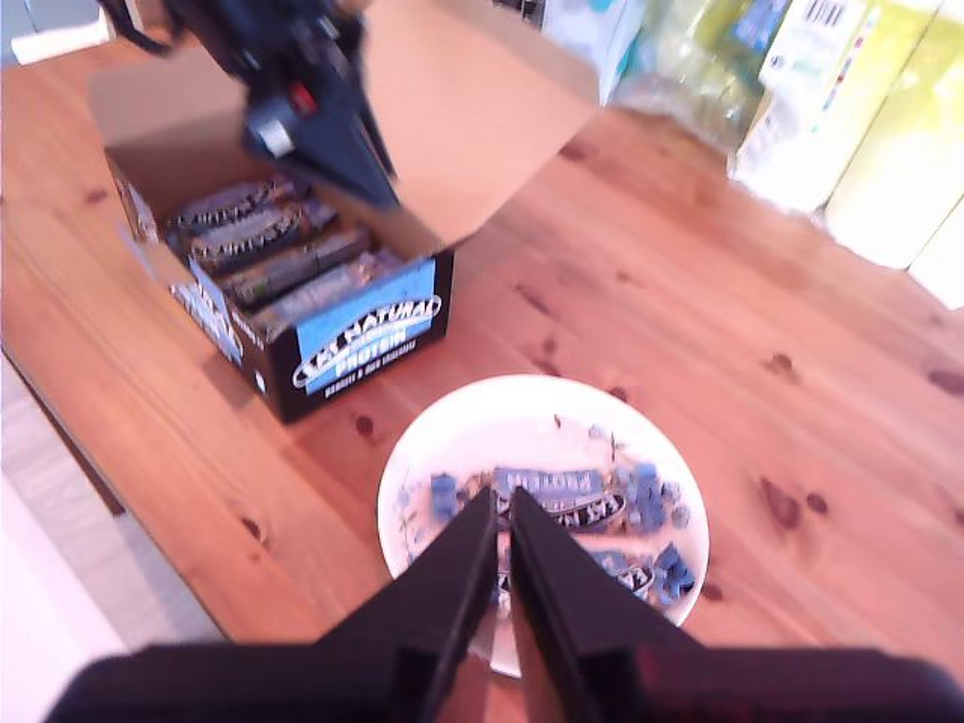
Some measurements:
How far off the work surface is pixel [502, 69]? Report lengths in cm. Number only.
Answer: 15.0
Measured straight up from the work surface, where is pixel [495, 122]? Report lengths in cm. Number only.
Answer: 13.1
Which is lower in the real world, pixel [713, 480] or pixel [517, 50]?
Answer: pixel [713, 480]
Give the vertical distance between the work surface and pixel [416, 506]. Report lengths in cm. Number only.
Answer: 1.6
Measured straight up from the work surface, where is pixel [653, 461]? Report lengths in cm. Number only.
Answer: 1.9
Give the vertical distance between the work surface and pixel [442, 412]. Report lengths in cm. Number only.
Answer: 3.2
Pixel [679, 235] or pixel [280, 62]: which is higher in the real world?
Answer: pixel [280, 62]
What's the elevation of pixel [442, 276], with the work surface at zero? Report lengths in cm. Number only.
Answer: 7.0
